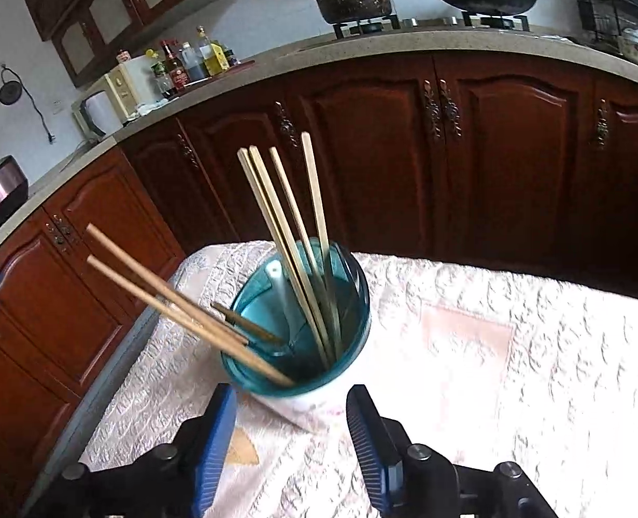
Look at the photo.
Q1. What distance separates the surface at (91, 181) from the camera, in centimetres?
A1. 100.4 cm.

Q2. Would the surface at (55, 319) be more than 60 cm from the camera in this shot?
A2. Yes.

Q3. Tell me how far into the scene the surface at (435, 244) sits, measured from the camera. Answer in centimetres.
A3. 94.8 cm.

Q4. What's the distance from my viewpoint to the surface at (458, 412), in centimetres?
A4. 24.8 cm.

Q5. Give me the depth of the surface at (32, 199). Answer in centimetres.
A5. 77.3 cm.

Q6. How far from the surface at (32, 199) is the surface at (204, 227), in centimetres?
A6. 73.6 cm.

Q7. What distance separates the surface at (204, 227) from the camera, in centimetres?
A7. 129.3 cm.

